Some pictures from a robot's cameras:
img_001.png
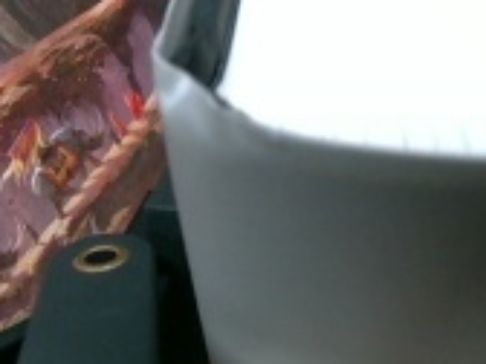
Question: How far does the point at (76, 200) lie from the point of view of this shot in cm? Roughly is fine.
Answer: 23

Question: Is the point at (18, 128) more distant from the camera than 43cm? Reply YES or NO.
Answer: NO

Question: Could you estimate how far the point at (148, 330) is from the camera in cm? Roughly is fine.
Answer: 7

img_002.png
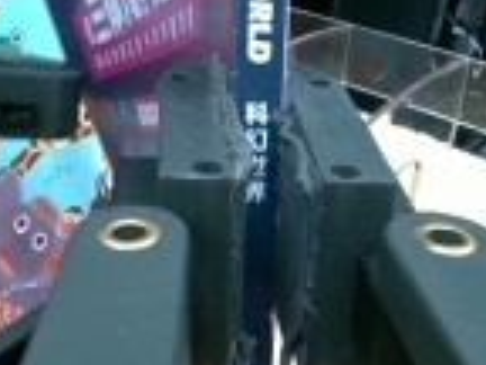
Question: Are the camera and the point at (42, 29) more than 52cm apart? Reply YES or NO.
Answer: NO

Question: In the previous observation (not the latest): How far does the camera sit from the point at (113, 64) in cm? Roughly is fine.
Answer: 24

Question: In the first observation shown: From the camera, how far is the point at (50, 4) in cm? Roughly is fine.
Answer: 23

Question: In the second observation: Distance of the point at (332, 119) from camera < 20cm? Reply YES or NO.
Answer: YES

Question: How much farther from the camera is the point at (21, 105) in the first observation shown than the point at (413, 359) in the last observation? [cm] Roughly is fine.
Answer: 15

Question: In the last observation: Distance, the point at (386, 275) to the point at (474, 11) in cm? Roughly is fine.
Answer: 200

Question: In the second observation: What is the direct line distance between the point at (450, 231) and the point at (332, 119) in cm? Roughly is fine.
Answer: 2

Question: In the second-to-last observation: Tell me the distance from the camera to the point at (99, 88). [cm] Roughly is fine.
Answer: 24

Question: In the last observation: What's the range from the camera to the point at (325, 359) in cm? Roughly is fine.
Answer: 9

